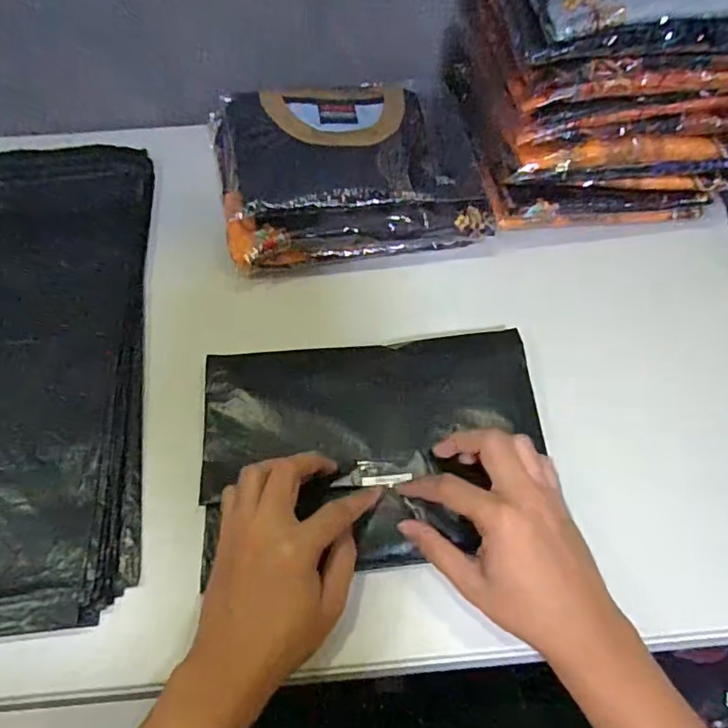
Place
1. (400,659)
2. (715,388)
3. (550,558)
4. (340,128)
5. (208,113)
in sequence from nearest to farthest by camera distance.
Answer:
(550,558) < (400,659) < (715,388) < (340,128) < (208,113)

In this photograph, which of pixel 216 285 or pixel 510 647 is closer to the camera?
pixel 510 647

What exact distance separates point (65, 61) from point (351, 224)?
341 mm

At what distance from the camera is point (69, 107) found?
57.7 cm

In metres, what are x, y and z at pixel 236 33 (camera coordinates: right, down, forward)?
(-0.143, -0.371, 0.612)

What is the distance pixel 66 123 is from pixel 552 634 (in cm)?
65.7

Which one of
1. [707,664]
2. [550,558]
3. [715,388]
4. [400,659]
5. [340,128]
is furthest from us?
[707,664]

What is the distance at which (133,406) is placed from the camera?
478mm

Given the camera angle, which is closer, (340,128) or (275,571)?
(275,571)

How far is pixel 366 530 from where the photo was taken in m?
0.413

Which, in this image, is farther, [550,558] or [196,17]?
[196,17]

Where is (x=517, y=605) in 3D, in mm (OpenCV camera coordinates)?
(96, 152, 344)

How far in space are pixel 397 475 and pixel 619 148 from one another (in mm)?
351

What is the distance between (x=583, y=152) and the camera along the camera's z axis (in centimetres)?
49.0

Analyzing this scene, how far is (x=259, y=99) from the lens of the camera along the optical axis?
0.568 metres

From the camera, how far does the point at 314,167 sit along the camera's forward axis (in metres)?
0.530

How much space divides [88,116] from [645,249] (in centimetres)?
60.5

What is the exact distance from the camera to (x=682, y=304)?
0.536m

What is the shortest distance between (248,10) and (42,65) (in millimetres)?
220

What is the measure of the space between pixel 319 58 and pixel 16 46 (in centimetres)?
30.7

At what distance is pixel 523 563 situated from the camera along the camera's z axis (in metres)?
0.339

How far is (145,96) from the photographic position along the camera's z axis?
24.32 inches

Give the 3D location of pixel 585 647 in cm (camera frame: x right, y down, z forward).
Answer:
(13.5, 17.2, 33.2)
